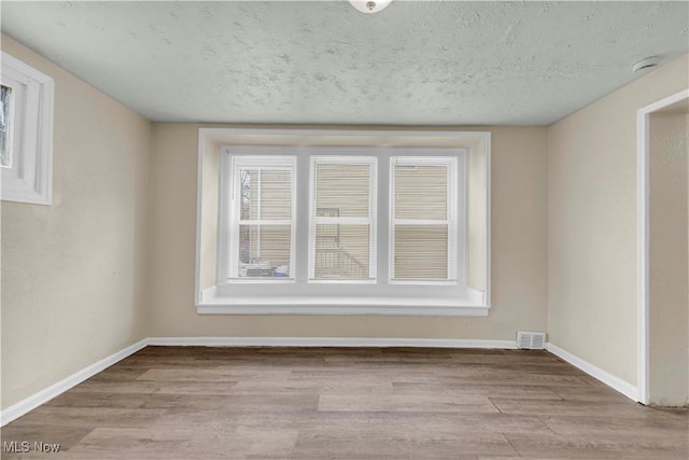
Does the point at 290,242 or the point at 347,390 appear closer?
the point at 347,390

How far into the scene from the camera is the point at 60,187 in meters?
2.54

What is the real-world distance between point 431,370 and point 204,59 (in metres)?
2.89

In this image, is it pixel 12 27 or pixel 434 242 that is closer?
pixel 12 27

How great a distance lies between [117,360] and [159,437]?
60.5 inches

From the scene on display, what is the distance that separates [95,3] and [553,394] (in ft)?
12.0

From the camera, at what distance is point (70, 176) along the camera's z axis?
263cm

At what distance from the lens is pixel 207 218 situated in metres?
3.84

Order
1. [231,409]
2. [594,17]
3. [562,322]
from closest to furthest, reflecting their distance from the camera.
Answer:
[594,17], [231,409], [562,322]

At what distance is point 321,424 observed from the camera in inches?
85.1

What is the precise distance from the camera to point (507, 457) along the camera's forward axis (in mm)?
1874

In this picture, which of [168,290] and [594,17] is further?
[168,290]

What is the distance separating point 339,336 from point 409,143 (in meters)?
2.18

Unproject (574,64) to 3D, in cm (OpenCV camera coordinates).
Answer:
(149, -107, 235)

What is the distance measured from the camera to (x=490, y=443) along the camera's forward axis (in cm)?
200

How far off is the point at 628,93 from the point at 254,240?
143 inches

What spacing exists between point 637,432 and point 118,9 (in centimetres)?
368

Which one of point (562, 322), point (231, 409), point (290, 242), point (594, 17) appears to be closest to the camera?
point (594, 17)

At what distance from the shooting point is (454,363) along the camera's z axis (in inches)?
127

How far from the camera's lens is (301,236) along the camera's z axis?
4.04 meters

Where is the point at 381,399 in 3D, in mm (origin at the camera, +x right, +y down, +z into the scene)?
(256, 1164, 2504)

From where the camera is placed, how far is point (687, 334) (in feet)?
8.00

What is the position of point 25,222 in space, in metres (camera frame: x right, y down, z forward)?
(-1.96, -0.05, 2.24)
